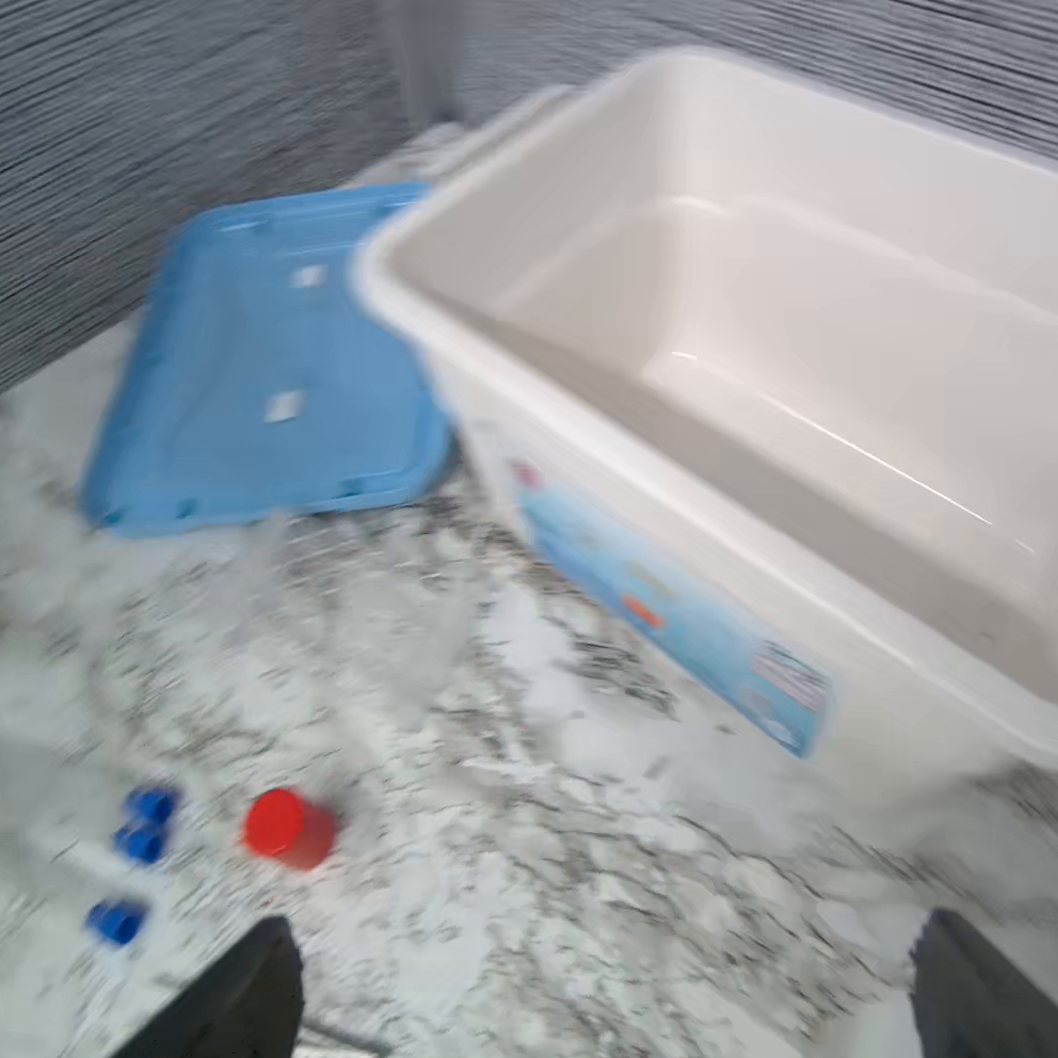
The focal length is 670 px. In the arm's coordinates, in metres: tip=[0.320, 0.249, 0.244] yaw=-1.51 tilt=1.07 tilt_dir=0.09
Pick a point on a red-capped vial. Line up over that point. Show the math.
Red-capped vial: pixel (286, 827)
Where the gripper would land: (624, 1029)
Offset right in the image: about -0.148 m
Offset up in the image: about 0.072 m
Image right, in the arm's axes = (cos(yaw), sin(yaw)) = (cos(-1.51), sin(-1.51)) = (0.061, -0.998)
Image up, in the arm's axes = (-sin(yaw), cos(yaw)) = (0.998, 0.061)
Move = offset right * image right + offset up * image up = -0.148 * (0.061, -0.998) + 0.072 * (0.998, 0.061) = (0.063, 0.152) m
Target = tip + move = (0.320, 0.249) + (0.063, 0.152) = (0.383, 0.401) m
Length of the move = sqrt(0.063^2 + 0.152^2) = 0.165 m
Lined up already (within 0.02 m)? 0.165 >= 0.02, so no
